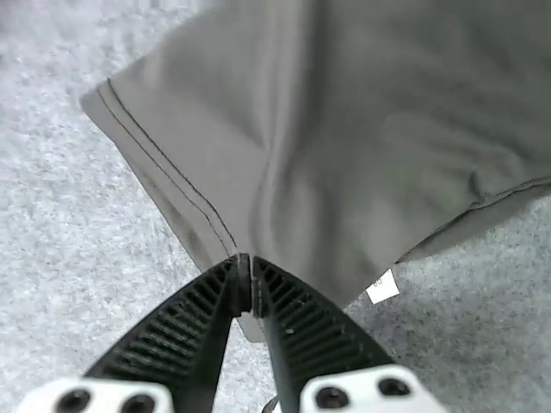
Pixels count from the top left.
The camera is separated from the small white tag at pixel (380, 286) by 217 mm.
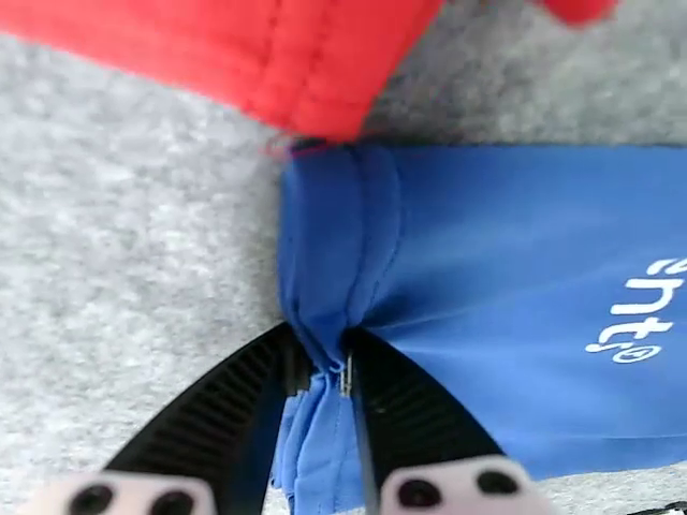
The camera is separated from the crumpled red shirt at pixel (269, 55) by 61 mm.
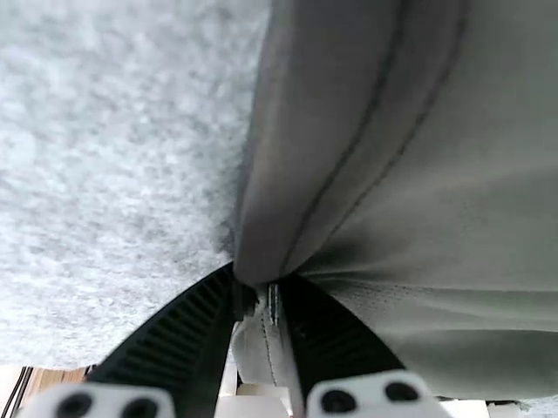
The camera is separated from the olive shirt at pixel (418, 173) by 80 mm.
